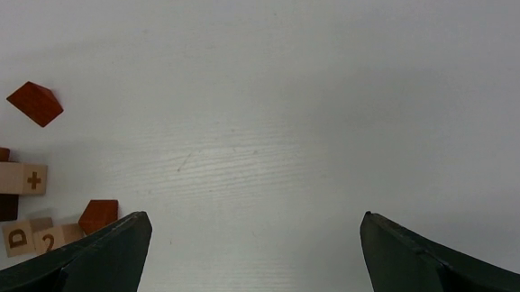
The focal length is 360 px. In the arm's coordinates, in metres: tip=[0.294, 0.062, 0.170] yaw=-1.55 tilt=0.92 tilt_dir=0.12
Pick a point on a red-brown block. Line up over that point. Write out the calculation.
Red-brown block: pixel (32, 99)
Where the gripper would land: (281, 205)
Gap right in the picture ~ -0.238 m
Gap up in the picture ~ 0.102 m
Picture right, in the arm's axes = (cos(yaw), sin(yaw)) = (cos(-1.55), sin(-1.55)) = (0.021, -1.000)
Picture up, in the arm's axes = (-sin(yaw), cos(yaw)) = (1.000, 0.021)
Move = gap right * picture right + gap up * picture up = -0.238 * (0.021, -1.000) + 0.102 * (1.000, 0.021) = (0.097, 0.240) m
Target = tip + move = (0.294, 0.062) + (0.097, 0.240) = (0.391, 0.302) m
Length of the move = sqrt(0.097**2 + 0.240**2) = 0.259 m
Lined up to begin with (within 0.02 m)? 0.259 >= 0.02, so no
